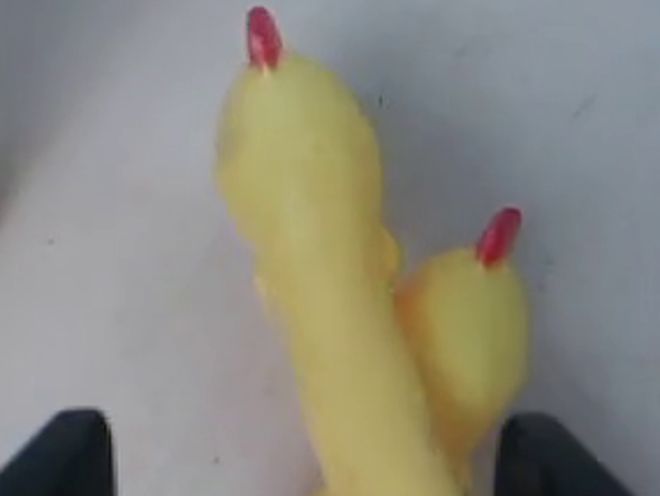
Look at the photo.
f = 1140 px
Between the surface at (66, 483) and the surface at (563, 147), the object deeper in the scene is the surface at (563, 147).
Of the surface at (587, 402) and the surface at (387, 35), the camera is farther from the surface at (387, 35).
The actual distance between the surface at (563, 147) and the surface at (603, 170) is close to 14 millimeters.
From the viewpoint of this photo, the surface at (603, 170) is 352 millimeters away.
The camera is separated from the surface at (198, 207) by 332 millimeters.
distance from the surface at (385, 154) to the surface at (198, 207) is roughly 60 millimeters
